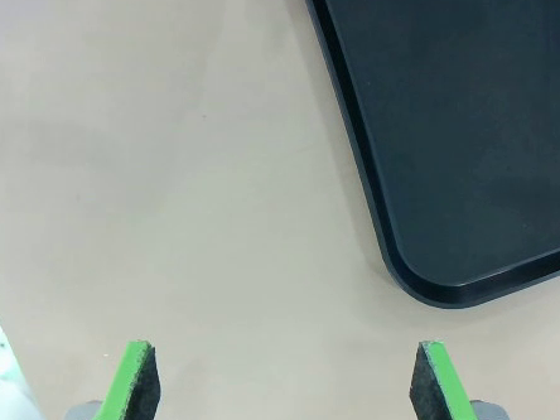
camera depth of the surface at (x=516, y=51) (metres):
0.298
range to the surface at (x=471, y=414) (metres):
0.093
viewer distance to the surface at (x=508, y=202) (metres):
0.313
the surface at (x=508, y=202) → the surface at (x=516, y=51) length (metres):
0.115
estimated 3D distance, the surface at (x=235, y=288) to the surface at (x=121, y=155) (metres):
0.129
